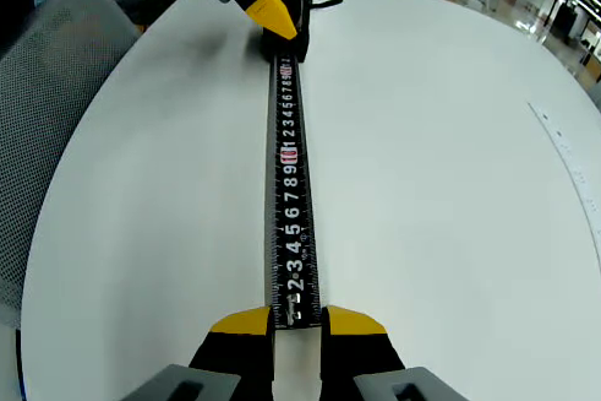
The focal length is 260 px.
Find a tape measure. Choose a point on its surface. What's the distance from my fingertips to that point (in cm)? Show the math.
Where the fingertips would meet: at (307, 300), depth ~ 12.5 cm
Tape measure: at (294, 299), depth ~ 11.3 cm
Ahead = object depth - fingertip depth = 11.3 - 12.5 = -1.2 cm
Right of the fingertips ~ -0.7 cm
Down from the fingertips ~ -0.6 cm
Straight-line distance = sqrt(ahead**2 + right**2 + down**2) = sqrt((-1.2)**2 + (-0.7)**2 + (-0.6)**2) = 1.5 cm
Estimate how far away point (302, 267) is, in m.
0.123
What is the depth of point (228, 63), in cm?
24.6
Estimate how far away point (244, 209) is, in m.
0.159
